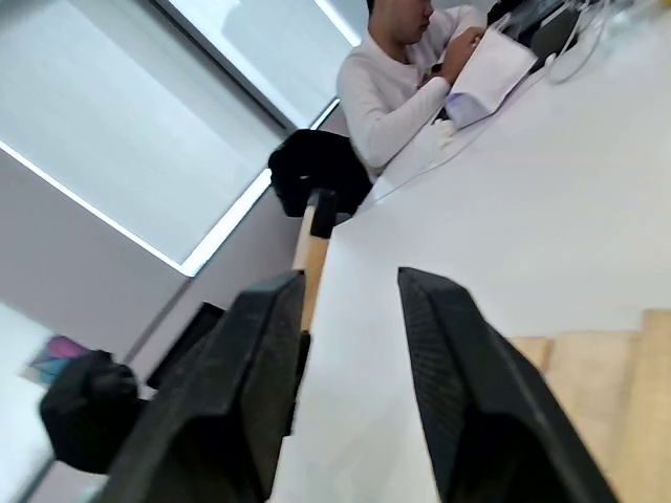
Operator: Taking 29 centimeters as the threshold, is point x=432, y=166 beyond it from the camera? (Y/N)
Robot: Y
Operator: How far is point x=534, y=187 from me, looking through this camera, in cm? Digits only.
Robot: 31.5
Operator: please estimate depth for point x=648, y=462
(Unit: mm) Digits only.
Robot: 113
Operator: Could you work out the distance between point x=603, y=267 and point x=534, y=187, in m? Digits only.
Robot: 0.138
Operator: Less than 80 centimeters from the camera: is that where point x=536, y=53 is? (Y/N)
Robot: Y
